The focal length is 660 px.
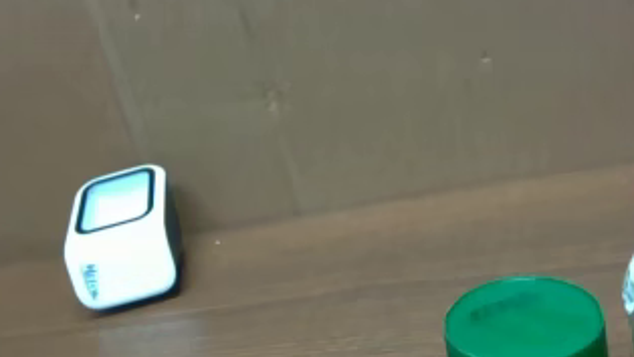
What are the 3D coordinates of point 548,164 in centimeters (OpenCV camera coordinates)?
(20.5, -1.1, 59.5)

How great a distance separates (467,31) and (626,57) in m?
0.129

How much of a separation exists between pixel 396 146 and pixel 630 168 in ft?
0.655

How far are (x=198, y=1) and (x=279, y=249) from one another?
230 mm

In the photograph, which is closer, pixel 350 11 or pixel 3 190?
pixel 350 11

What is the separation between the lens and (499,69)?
571 millimetres

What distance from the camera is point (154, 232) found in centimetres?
53.5

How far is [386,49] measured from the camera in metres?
0.580

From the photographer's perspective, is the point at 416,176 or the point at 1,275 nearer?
the point at 416,176

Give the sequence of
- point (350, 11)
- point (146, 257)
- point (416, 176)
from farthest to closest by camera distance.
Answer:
point (416, 176)
point (350, 11)
point (146, 257)

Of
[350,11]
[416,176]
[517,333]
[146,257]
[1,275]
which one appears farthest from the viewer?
[1,275]

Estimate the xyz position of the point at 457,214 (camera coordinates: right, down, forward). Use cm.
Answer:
(12.0, 3.2, 57.1)

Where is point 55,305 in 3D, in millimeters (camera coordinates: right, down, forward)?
(-245, 119, 595)

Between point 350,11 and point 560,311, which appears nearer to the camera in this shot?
point 560,311

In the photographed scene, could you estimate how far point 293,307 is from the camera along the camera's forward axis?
0.490m

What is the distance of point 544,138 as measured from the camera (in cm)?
58.8

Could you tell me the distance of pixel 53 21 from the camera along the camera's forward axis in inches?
24.32

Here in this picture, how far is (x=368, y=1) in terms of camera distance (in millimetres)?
567

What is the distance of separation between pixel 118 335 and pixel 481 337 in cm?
33.8

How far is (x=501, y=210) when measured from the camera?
0.555 metres

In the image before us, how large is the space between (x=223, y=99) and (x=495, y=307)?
39.3cm

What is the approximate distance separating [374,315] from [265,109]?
0.245m

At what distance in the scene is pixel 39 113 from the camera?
0.659 m
